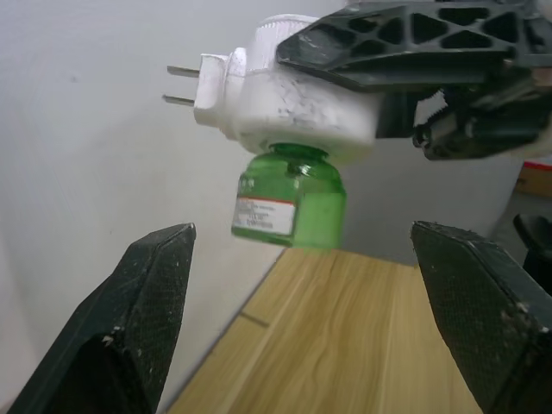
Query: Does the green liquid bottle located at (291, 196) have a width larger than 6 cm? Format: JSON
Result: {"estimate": false}
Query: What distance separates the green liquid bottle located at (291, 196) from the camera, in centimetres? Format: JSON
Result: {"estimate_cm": 10.9}
